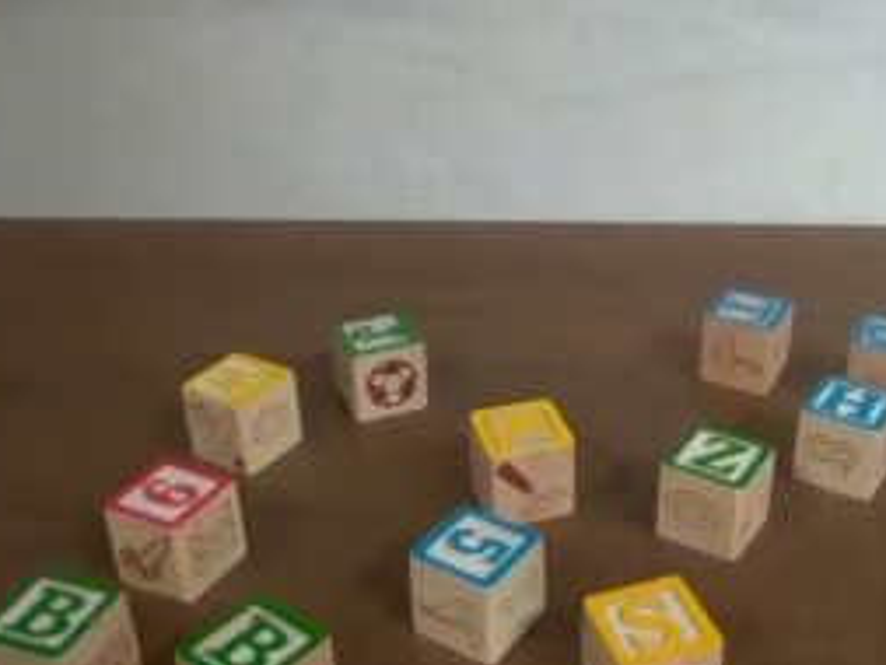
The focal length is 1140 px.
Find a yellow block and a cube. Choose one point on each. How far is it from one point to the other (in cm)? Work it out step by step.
Yellow block: pixel (656, 628), depth ≈ 30.6 cm
Cube: pixel (57, 645), depth ≈ 29.6 cm
Difference in the image plane ≈ 15.7 cm
Depth difference = 30.6 − 29.6 = 1.0 cm
Straight-line distance = √(difference in the image plane² + depth difference²) = √(15.7² + 1.0²) = 15.7 cm
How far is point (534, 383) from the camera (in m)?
0.473
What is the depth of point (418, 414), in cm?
45.1
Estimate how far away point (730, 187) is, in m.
0.613
